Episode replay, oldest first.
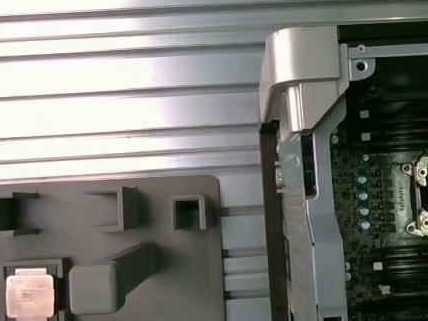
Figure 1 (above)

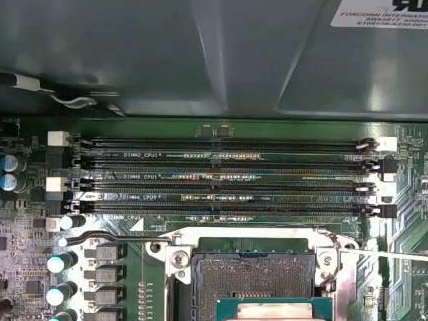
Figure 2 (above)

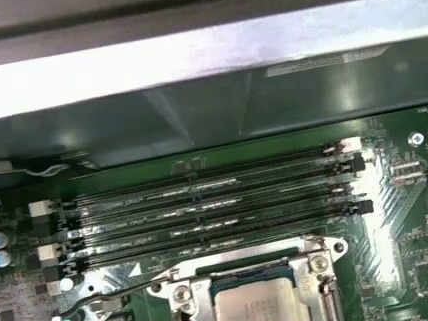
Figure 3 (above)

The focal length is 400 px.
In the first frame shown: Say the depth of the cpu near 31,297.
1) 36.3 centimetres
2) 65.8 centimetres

1) 36.3 centimetres

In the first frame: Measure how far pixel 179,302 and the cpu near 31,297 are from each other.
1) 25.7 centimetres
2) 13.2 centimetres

2) 13.2 centimetres

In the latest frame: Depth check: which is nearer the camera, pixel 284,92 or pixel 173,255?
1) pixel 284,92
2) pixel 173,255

1) pixel 284,92

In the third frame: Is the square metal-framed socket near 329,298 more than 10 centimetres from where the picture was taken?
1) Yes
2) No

1) Yes

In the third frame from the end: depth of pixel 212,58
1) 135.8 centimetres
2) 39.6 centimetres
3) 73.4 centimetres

2) 39.6 centimetres

